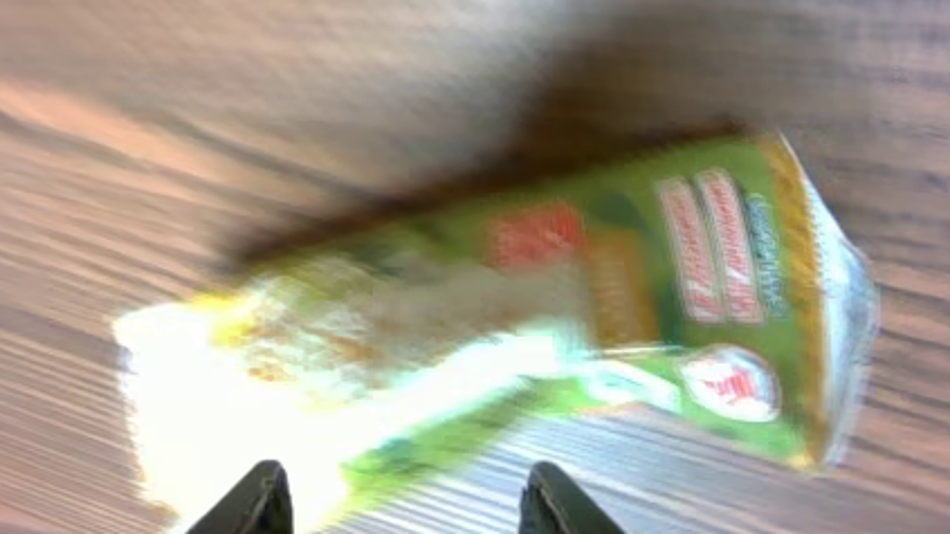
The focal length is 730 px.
Q1. Could you tell me the side and height adjustment to line the gripper up with the packet @ x=650, y=281, in m? Just the number. Positive means right and down.
A1. (+0.043, -0.011)

Q2. Along the gripper's forward direction, how far do the fingertips have left to the packet @ x=650, y=281, in m? Just the number.
A2. 0.040

